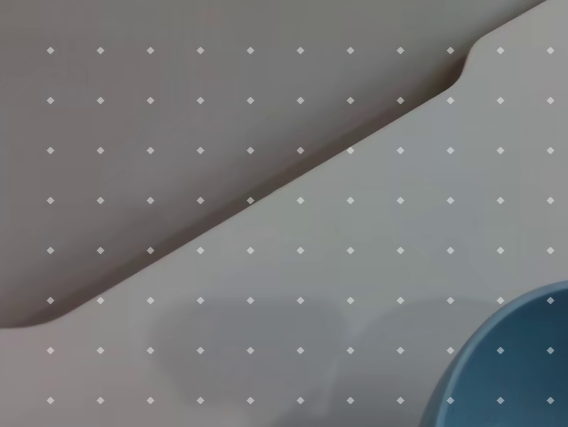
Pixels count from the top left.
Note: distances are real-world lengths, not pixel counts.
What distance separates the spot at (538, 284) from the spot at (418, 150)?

11.1 cm

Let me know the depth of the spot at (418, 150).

37.5 cm

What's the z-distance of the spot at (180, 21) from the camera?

27.3 cm

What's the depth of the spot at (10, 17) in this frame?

22.3 cm

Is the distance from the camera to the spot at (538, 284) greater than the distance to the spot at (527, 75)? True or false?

false

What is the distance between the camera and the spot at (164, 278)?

32.9 cm

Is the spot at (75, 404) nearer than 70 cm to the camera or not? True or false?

true

